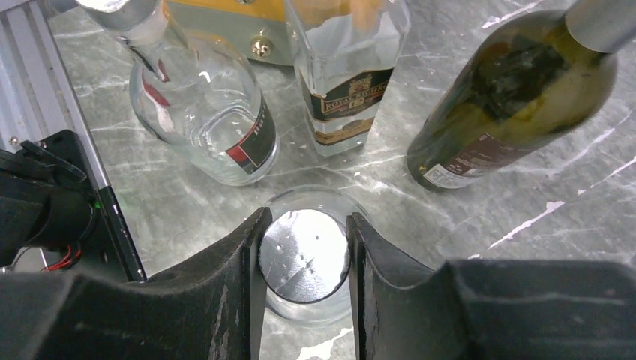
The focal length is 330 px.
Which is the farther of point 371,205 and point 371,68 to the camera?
point 371,205

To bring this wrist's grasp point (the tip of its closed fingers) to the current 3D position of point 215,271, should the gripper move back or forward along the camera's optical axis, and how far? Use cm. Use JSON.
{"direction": "back", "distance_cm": 7.3}

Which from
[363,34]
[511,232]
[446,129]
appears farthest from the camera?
[511,232]

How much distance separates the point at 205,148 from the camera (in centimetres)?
24.4

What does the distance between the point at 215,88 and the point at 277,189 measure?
0.509 ft

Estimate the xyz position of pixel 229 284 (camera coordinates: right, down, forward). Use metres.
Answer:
(-0.023, 0.026, 0.080)

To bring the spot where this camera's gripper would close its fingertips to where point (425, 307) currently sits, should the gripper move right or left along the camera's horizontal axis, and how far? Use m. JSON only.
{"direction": "right", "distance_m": 0.019}

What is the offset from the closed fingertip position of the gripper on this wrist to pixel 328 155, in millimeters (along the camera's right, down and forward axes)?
(11, -44, 212)

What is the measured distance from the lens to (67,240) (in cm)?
31.3

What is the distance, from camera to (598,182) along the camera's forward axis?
35.7 cm

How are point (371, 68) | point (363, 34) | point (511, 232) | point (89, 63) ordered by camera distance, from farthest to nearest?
point (89, 63) > point (511, 232) > point (371, 68) > point (363, 34)

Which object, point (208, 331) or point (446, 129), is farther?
point (446, 129)

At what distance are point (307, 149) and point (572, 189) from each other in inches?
11.67

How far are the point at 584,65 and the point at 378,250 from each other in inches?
5.65

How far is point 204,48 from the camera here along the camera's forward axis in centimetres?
21.3

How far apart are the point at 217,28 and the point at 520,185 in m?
0.363

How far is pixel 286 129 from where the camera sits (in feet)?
1.228

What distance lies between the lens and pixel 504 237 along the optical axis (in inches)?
13.55

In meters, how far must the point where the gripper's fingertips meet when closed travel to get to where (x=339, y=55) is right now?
0.097

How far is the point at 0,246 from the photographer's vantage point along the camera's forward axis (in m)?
0.230

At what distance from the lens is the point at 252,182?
355 mm

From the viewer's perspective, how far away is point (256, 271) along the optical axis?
11.1 cm

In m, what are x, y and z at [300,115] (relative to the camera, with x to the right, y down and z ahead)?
(-0.027, -0.073, 0.378)

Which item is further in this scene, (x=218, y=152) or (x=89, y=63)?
(x=89, y=63)

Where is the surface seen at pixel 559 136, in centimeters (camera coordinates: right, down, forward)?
(13.9, -2.5, 19.0)

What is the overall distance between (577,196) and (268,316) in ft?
1.167

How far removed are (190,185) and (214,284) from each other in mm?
316
